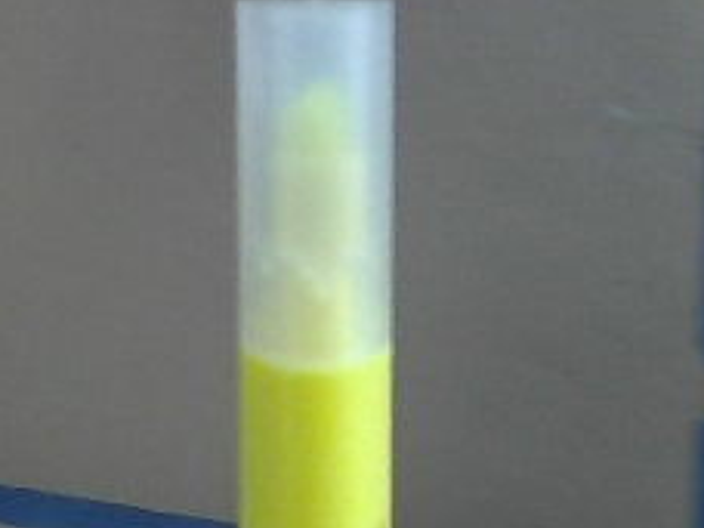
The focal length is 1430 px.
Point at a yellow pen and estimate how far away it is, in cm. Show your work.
Position in the image: (316, 60)
Endpoints: (242, 423), (390, 423)
Size in the image = 390 - 242 = 148 px
Actual size ≈ 1.4 cm
Distance from the camera = focal length × actual size / size in the image = 1430 × 1.4 / 148 = 13.5 cm
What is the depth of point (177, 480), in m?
0.36
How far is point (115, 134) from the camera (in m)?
0.39
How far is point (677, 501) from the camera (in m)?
0.33
